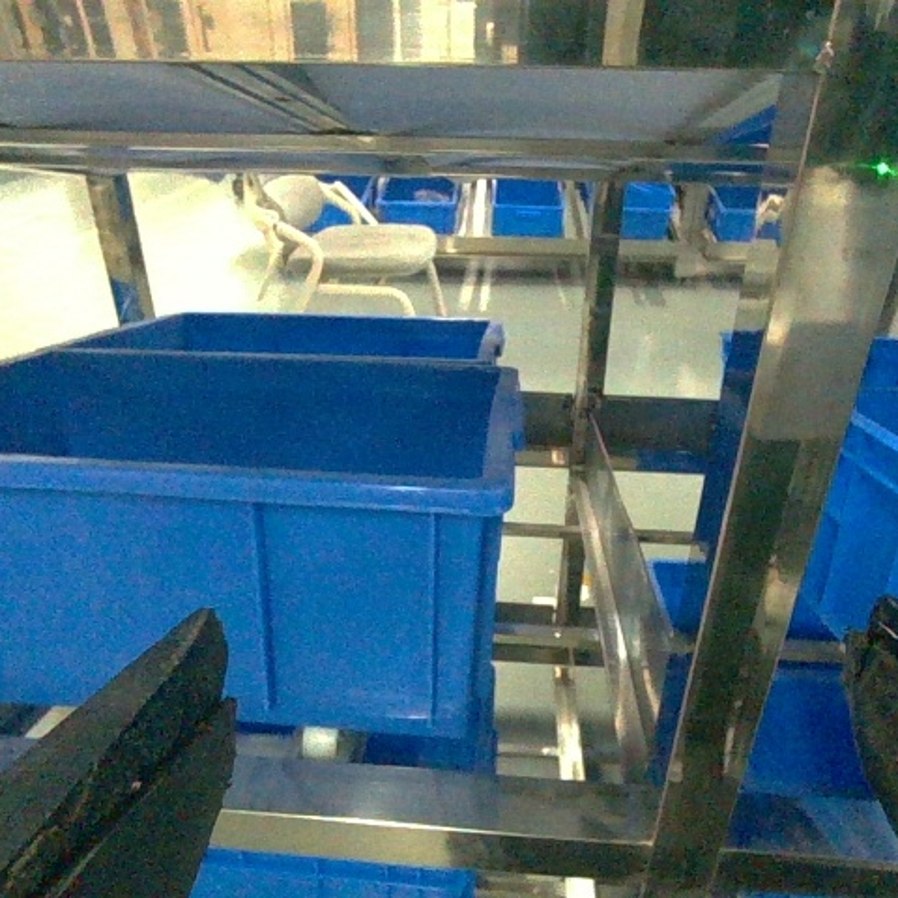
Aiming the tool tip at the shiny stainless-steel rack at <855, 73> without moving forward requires 104 mm right and 57 mm up.
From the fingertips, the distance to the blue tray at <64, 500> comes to 402 mm.
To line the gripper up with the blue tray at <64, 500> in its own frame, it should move 239 mm left and 161 mm down.
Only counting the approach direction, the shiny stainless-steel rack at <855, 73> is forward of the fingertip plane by 177 mm.
